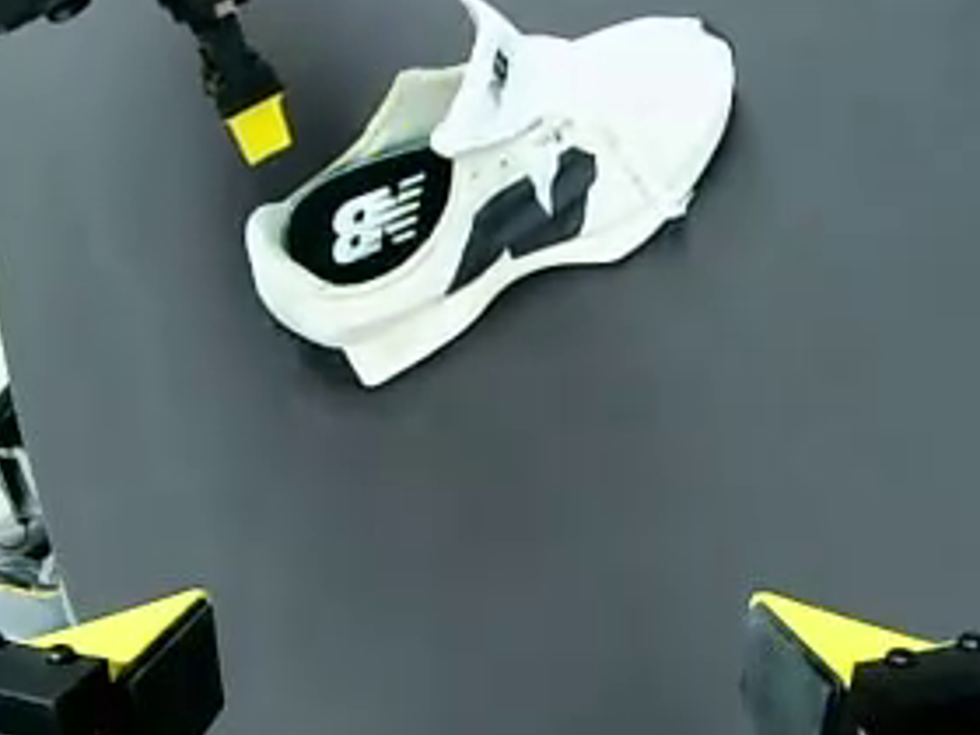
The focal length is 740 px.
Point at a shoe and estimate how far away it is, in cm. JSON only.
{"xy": [537, 159], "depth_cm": 34.7}
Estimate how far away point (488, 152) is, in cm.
33.5
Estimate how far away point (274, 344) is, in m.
0.44
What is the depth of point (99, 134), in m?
0.53
